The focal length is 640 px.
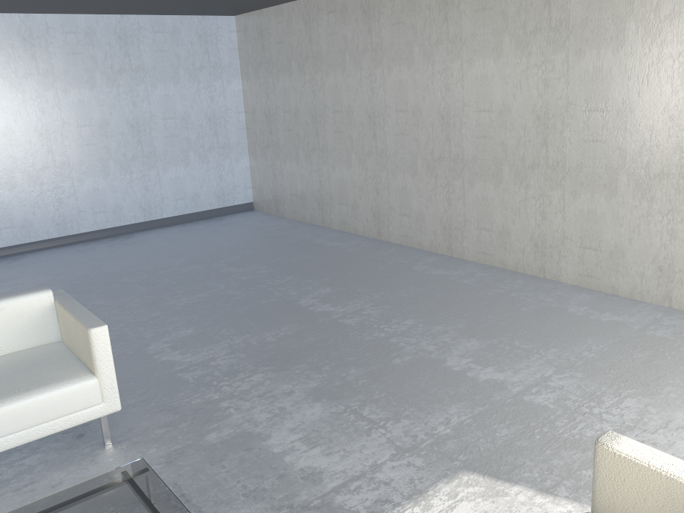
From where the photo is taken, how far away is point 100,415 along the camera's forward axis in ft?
9.85

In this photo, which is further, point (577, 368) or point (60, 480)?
point (577, 368)

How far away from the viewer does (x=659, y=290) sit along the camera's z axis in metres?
4.36

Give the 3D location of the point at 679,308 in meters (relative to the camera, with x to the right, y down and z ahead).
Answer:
(2.26, 0.35, 4.27)

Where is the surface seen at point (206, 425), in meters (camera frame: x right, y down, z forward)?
(-0.68, 0.84, 3.19)

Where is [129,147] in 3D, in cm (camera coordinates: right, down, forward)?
(-251, -128, 753)

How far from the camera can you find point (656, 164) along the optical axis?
4188 mm

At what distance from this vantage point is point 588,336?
3.94 m

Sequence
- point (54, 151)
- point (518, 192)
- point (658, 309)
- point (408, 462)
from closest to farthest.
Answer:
point (408, 462), point (658, 309), point (518, 192), point (54, 151)

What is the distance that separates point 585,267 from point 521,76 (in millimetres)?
1531

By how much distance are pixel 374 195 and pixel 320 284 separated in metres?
1.63

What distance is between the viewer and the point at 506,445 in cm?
285

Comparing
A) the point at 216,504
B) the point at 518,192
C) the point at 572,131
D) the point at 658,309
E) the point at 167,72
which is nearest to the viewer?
the point at 216,504

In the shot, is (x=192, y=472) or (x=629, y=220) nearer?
(x=192, y=472)

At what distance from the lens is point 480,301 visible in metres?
4.66

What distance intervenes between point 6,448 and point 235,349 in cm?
154

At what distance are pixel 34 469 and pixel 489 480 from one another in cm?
202

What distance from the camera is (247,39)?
7.91 meters

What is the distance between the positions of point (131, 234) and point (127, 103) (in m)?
1.53

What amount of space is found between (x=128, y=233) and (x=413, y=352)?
16.2 ft

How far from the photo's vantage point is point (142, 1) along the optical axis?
6274 millimetres

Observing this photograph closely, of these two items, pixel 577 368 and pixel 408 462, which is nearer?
pixel 408 462

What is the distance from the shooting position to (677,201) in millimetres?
4130
